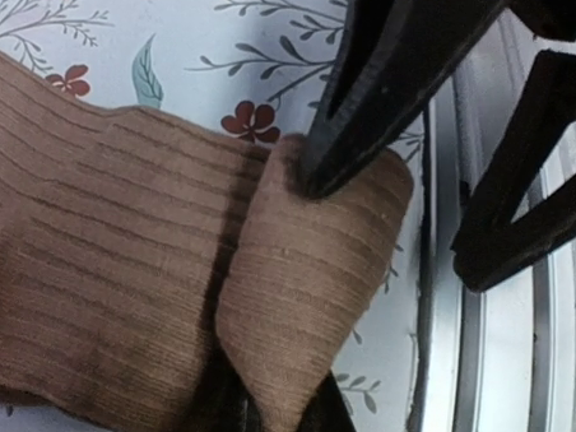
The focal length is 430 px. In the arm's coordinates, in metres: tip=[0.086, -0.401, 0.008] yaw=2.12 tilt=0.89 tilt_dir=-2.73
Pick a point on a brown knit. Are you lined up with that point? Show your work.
Brown knit: pixel (60, 237)
Going straight down, the gripper lands at: (280, 378)
Offset right in the image: about -0.055 m
Offset up in the image: about 0.030 m
Image right, in the arm's axes = (cos(yaw), sin(yaw)) = (cos(2.12), sin(2.12)) = (-0.522, 0.853)
Image up, in the arm's axes = (-sin(yaw), cos(yaw)) = (-0.853, -0.522)
Move = offset right * image right + offset up * image up = -0.055 * (-0.522, 0.853) + 0.030 * (-0.853, -0.522) = (0.003, -0.063) m
Goal = tip + move = (0.086, -0.401) + (0.003, -0.063) = (0.089, -0.464) m
Distance to move = sqrt(0.003^2 + (-0.063)^2) = 0.063 m
Lined up (within 0.02 m)? 0.063 >= 0.02, so no
